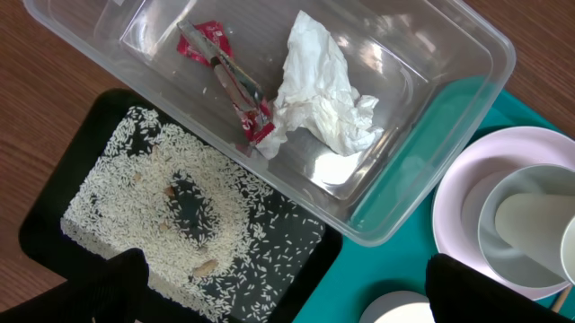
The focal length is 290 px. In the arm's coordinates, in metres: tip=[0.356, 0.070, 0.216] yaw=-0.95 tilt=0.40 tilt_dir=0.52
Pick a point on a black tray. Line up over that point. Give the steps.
Black tray: at (48, 247)
Going straight down, the gripper lands at: (280, 198)
Offset right in the picture ≈ -0.249 m
Offset up in the picture ≈ -0.071 m
Picture right, in the arm's axes = (cos(yaw), sin(yaw)) = (cos(-0.95), sin(-0.95)) = (0.582, -0.813)
Picture up, in the arm's axes = (-sin(yaw), cos(yaw)) = (0.813, 0.582)
Move = offset right × picture right + offset up × picture up = -0.249 × (0.582, -0.813) + (-0.071) × (0.813, 0.582) = (-0.203, 0.161) m
Goal = tip + move = (0.356, 0.070) + (-0.203, 0.161) = (0.153, 0.231) m
Distance to move = √((-0.203)² + 0.161²) = 0.259 m
Lined up to begin with (within 0.02 m)? 0.259 ≥ 0.02, so no
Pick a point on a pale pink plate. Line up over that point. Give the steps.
Pale pink plate: at (517, 147)
Going straight down, the gripper lands at: (280, 198)
Offset right in the picture ≈ 0.255 m
Offset up in the picture ≈ 0.040 m
Picture right, in the arm's axes = (cos(yaw), sin(yaw)) = (cos(-0.95), sin(-0.95)) = (0.582, -0.813)
Picture up, in the arm's axes = (-sin(yaw), cos(yaw)) = (0.813, 0.582)
Move = offset right × picture right + offset up × picture up = 0.255 × (0.582, -0.813) + 0.040 × (0.813, 0.582) = (0.181, -0.184) m
Goal = tip + move = (0.356, 0.070) + (0.181, -0.184) = (0.537, -0.114) m
Distance to move = √(0.181² + (-0.184)²) = 0.258 m
Lined up to begin with (within 0.02 m)? 0.258 ≥ 0.02, so no
